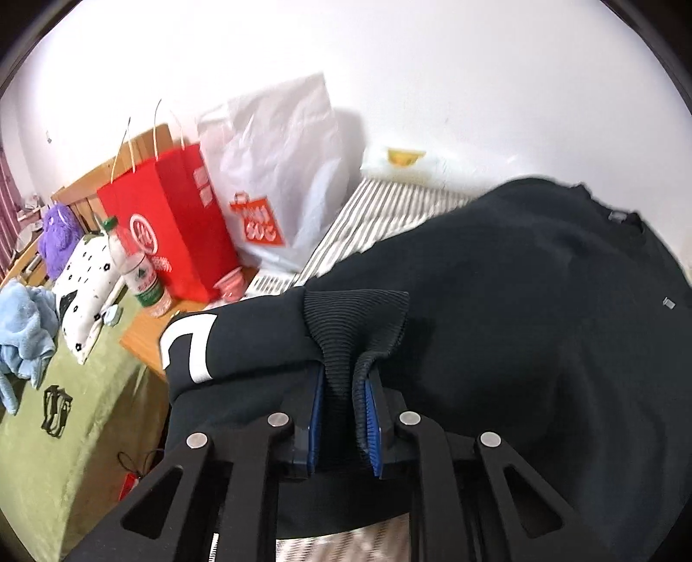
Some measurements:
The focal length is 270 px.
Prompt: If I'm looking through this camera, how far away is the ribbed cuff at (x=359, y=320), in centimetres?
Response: Around 12.2 cm.

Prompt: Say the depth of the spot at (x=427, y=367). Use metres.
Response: Around 0.135 m.

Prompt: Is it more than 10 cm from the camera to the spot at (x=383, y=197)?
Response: Yes.

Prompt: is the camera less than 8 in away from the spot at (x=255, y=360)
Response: Yes.

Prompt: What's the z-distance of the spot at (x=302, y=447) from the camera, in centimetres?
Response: Around 6.9 cm.

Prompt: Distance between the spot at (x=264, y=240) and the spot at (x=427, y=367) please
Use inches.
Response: Around 13.9 in.

